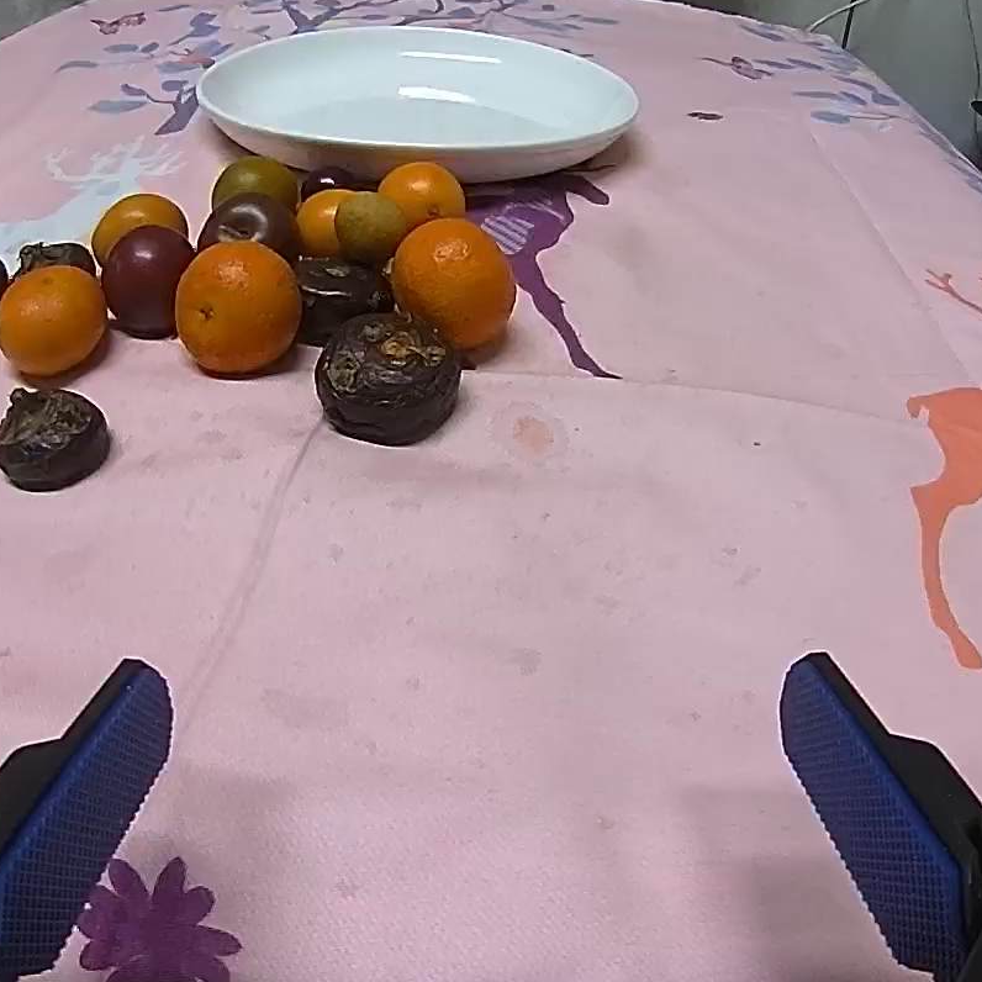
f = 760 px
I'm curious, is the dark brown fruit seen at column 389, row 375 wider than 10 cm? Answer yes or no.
No
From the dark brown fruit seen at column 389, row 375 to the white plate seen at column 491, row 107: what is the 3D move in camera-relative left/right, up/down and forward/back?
3.4 cm to the right, then 19.3 cm up, then 22.3 cm forward
